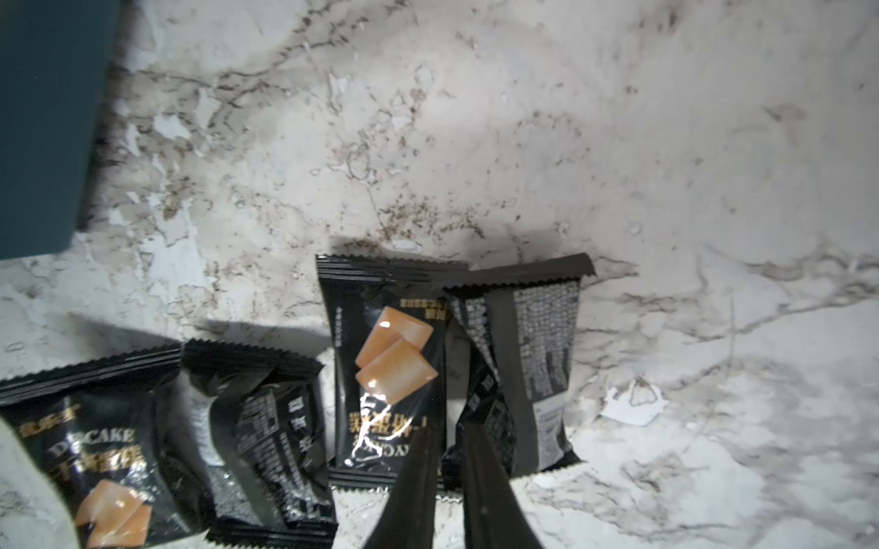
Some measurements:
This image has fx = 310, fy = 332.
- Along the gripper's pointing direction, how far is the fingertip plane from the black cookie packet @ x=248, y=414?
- Roughly 10 mm ahead of the tips.
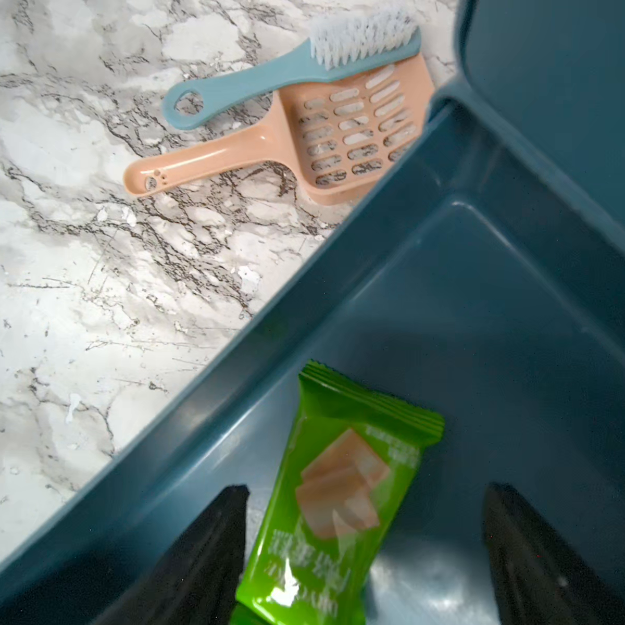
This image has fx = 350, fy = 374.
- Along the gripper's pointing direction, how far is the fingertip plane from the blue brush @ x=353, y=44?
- Roughly 188 mm ahead of the tips.
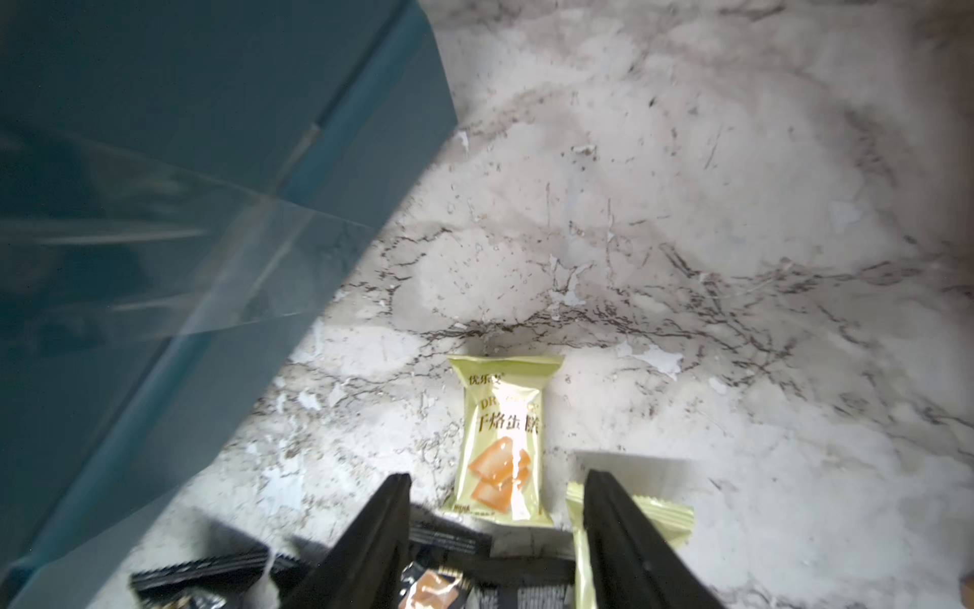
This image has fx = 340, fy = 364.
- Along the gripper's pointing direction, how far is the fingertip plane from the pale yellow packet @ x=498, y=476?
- Roughly 46 mm ahead of the tips.
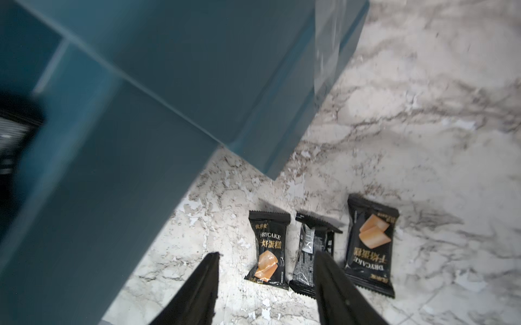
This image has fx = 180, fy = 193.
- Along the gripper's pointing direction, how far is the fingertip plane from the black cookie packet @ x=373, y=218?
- Roughly 91 mm ahead of the tips.
